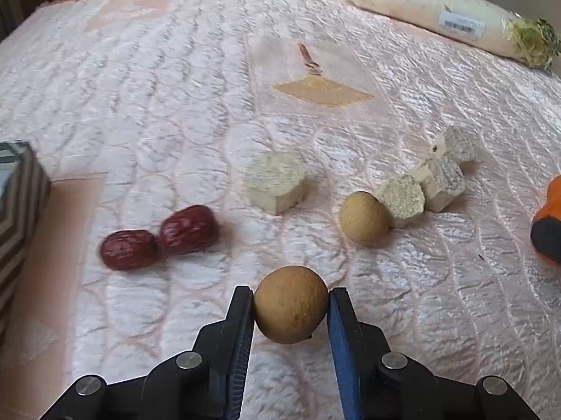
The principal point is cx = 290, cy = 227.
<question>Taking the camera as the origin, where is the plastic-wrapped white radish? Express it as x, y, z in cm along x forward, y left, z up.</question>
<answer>(32.3, -19.4, 25.5)</answer>
